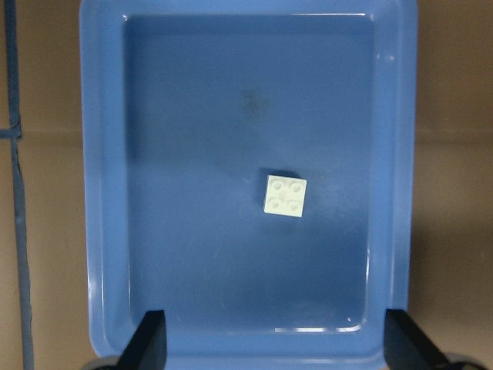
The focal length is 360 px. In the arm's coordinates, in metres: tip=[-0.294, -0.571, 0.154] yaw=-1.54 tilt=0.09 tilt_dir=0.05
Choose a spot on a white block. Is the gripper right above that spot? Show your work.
White block: pixel (285, 194)
Where the gripper would land: (264, 246)
Offset right in the picture ≈ 0.017 m
Offset up in the picture ≈ 0.047 m
Picture right, in the arm's axes = (cos(yaw), sin(yaw)) = (cos(-1.54), sin(-1.54)) = (0.031, -1.000)
Picture up, in the arm's axes = (-sin(yaw), cos(yaw)) = (1.000, 0.031)
Move = offset right × picture right + offset up × picture up = 0.017 × (0.031, -1.000) + 0.047 × (1.000, 0.031) = (0.048, -0.016) m
New position = tip + move = (-0.294, -0.571) + (0.048, -0.016) = (-0.246, -0.587) m
Length of the move = √(0.048² + (-0.016)²) = 0.051 m
Lined up (within 0.02 m)? 0.051 ≥ 0.02, so no
